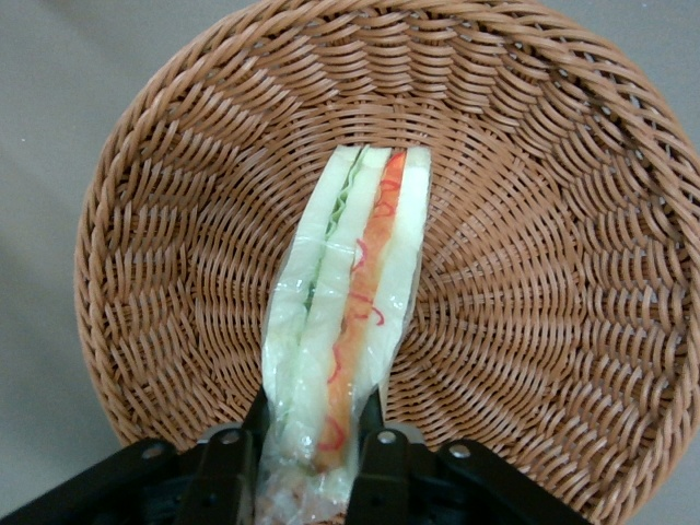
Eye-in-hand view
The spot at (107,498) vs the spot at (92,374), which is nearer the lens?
spot at (107,498)
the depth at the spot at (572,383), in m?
0.226
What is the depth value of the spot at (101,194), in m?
0.196
